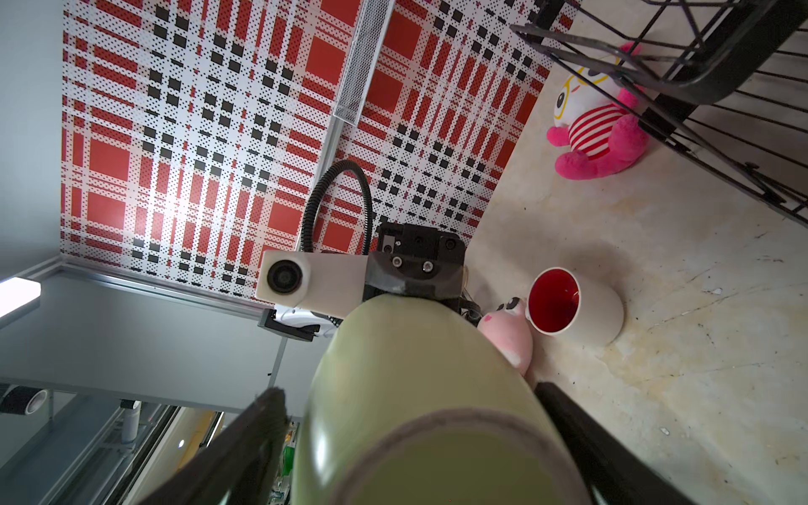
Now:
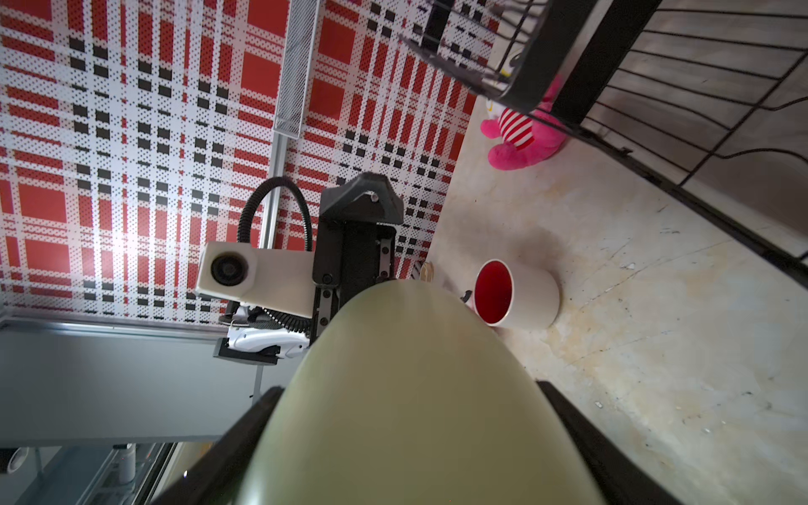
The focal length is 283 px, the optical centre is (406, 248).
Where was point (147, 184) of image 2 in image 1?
[204, 154]
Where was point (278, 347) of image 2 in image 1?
[318, 327]
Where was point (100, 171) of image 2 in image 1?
[164, 135]
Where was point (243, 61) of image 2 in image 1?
[310, 45]
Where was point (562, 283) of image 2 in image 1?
[627, 301]
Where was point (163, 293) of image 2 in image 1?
[203, 261]
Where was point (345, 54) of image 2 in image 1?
[408, 49]
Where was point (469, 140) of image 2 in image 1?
[521, 148]
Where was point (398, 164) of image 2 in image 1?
[444, 164]
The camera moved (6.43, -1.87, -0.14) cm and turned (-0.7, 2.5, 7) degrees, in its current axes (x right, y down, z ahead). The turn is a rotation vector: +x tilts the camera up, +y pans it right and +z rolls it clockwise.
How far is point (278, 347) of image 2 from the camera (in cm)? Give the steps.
Same point in image 1: (318, 327)
Lens distortion: small
Without the rotation = (318, 327) rotated by (0.7, -2.5, -7) degrees = (315, 335)
Parallax in x = 315 - 278 = 37 px
Pixels from centre = 315 - 406 = -91 px
Depth = (focal length · move right - pixels from centre · move ahead) / parallax = (283 · 6.43 - (-91) · (-0.14)) / 37 = (1819.69 - 12.74) / 37 = 1806.95 / 37 = 48.8 cm
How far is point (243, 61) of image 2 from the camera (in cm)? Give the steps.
Same point in image 1: (310, 45)
Lens distortion: small, but non-square pixels can throw off triangulation
Depth by eye ≈ 60.2 cm
